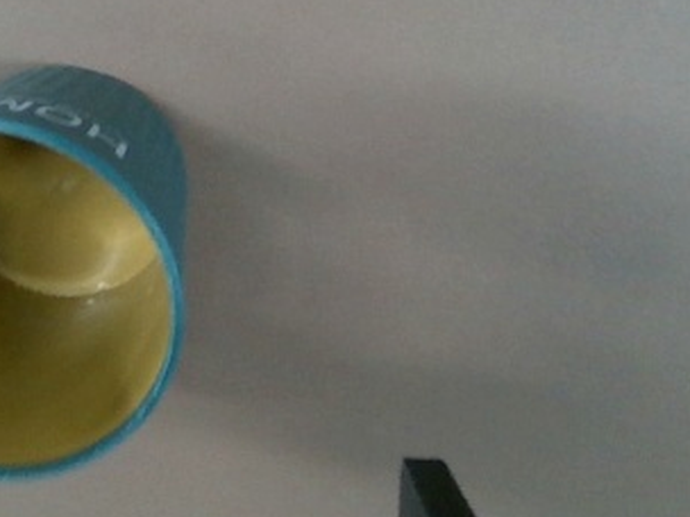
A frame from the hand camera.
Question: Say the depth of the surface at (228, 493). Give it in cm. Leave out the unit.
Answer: 31.4

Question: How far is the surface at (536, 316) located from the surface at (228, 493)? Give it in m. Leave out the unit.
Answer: 0.121

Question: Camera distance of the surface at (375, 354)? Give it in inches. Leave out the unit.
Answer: 11.9

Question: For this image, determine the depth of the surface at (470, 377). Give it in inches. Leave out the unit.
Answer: 12.2

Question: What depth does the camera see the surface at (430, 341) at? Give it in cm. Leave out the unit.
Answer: 30.2

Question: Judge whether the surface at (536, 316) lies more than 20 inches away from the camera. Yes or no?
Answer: no

